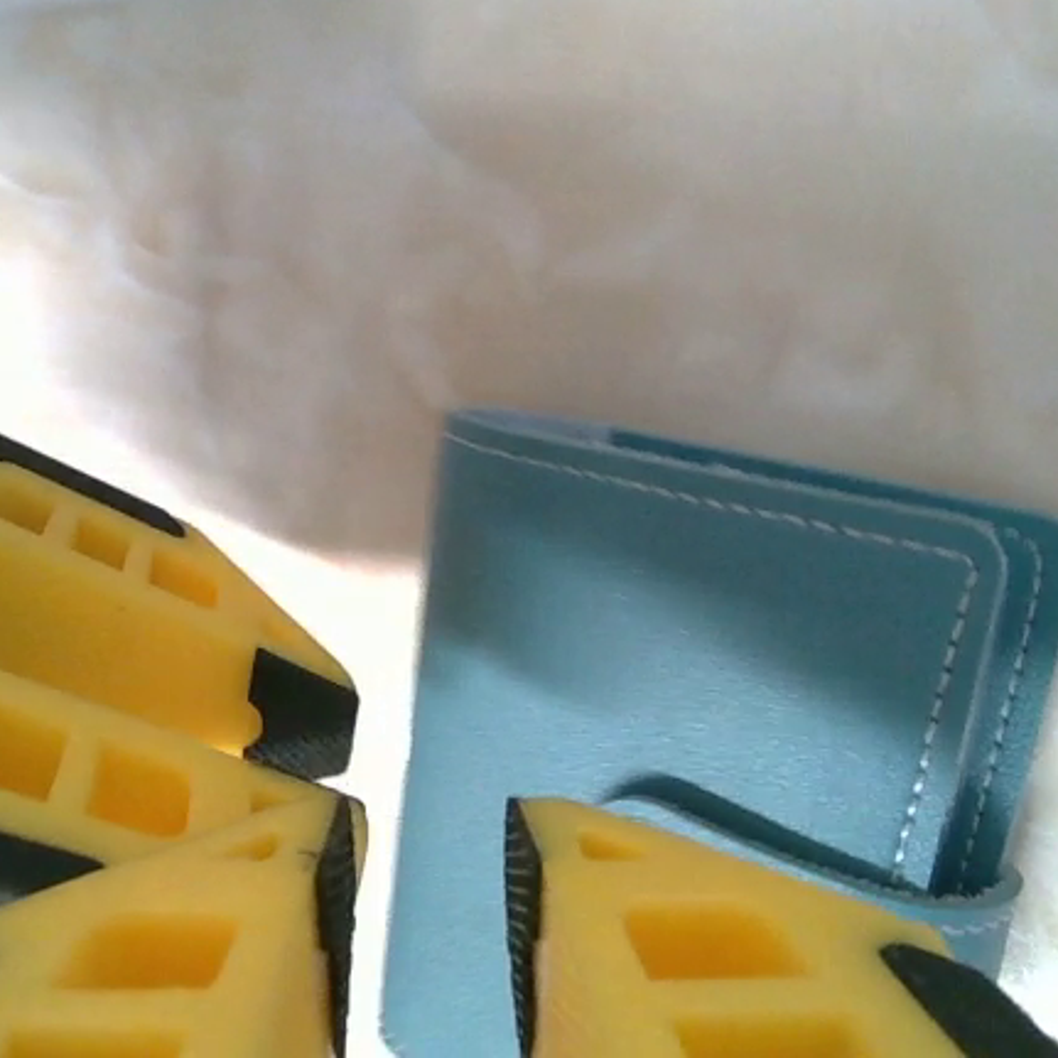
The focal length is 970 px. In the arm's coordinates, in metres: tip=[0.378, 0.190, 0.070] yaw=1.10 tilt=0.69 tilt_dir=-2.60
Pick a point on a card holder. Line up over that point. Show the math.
Card holder: at (781, 664)
Where the gripper would land: (591, 732)
Gap right in the image ≈ 0.024 m
Gap up in the image ≈ 0.013 m
Image right, in the arm's axes = (cos(yaw), sin(yaw)) = (cos(1.10), sin(1.10)) = (0.454, 0.891)
Image up, in the arm's axes = (-sin(yaw), cos(yaw)) = (-0.891, 0.454)
Move = gap right × image right + gap up × image up = 0.024 × (0.454, 0.891) + 0.013 × (-0.891, 0.454) = (-0.001, 0.027) m
Goal = tip + move = (0.378, 0.190) + (-0.001, 0.027) = (0.377, 0.217) m
Length of the move = √((-0.001)² + 0.027²) = 0.027 m
Already lined up (within 0.02 m)? 0.027 ≥ 0.02, so no
